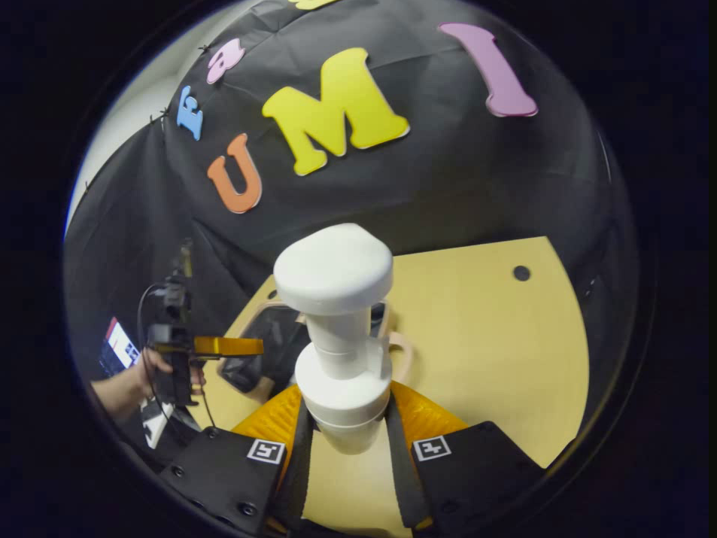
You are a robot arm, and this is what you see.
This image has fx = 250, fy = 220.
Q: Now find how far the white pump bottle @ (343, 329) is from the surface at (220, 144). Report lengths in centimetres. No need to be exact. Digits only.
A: 85
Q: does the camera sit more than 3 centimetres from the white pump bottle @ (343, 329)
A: yes
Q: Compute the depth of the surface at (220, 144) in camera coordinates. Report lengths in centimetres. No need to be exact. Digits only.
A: 61
